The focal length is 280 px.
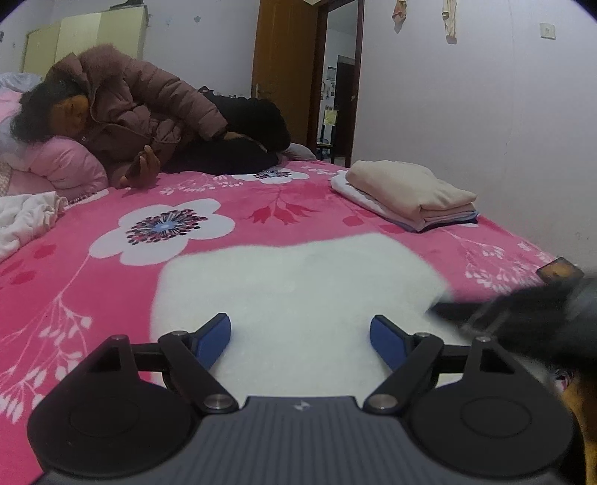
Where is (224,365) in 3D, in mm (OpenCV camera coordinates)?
(-37, 53, 126)

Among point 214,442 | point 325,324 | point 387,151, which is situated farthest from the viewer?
point 387,151

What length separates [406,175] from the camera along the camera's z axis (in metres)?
0.55

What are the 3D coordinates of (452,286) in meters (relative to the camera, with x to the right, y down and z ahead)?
(0.188, 0.036, 0.308)

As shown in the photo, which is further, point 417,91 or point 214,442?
point 417,91

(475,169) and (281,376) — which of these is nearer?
(281,376)

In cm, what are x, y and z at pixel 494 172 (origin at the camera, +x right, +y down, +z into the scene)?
(94.8, -41.3, 107.5)

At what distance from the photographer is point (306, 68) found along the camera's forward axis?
2.22 m

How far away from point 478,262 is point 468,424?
40.4 centimetres

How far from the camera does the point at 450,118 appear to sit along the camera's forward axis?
1233 millimetres

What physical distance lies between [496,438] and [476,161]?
4.930ft

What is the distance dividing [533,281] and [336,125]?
312.3 cm

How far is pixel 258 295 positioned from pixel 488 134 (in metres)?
1.44

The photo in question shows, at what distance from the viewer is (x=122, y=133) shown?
24.47 inches

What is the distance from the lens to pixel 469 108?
1101mm

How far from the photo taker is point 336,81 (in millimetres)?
4099

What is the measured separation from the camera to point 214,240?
393mm

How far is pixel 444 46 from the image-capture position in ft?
3.56

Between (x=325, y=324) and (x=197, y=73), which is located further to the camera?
(x=197, y=73)

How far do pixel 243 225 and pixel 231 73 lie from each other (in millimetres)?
2314

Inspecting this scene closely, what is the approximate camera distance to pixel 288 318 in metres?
0.16

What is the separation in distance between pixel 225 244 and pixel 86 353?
242mm

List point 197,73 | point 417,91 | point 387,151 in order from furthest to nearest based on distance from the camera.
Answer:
point 197,73 → point 387,151 → point 417,91
